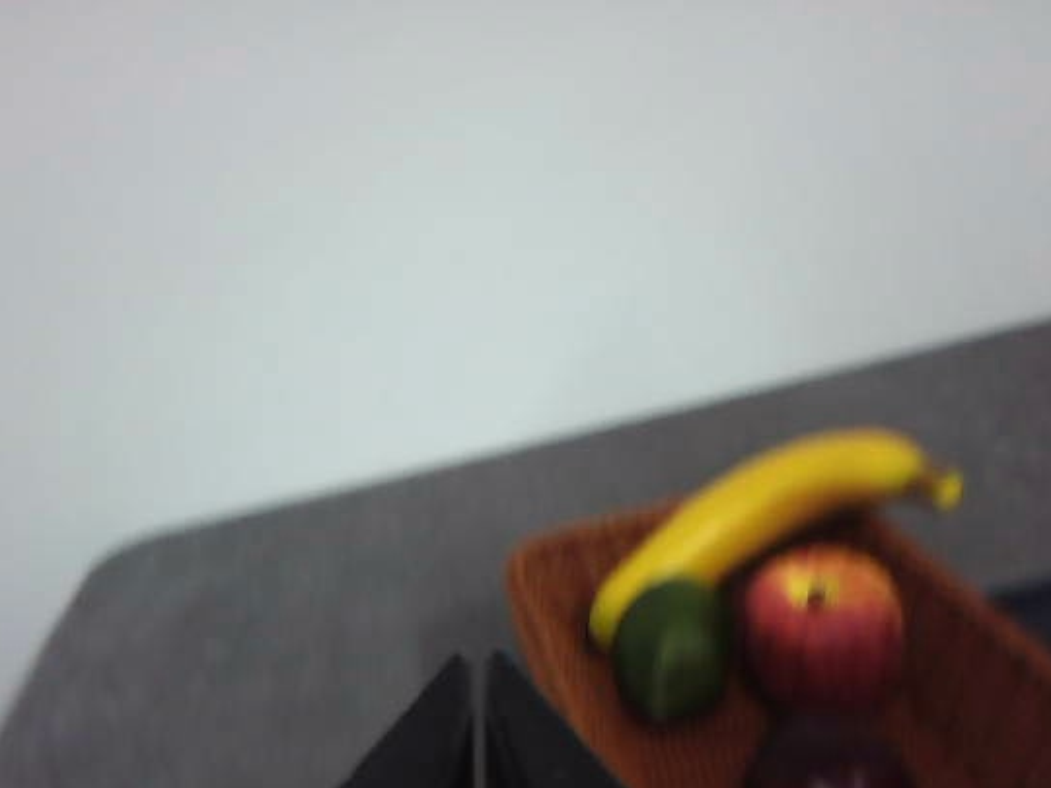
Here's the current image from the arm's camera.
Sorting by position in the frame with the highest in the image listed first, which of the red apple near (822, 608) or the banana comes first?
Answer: the banana
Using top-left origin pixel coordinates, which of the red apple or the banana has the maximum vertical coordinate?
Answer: the red apple
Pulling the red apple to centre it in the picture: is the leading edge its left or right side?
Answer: left
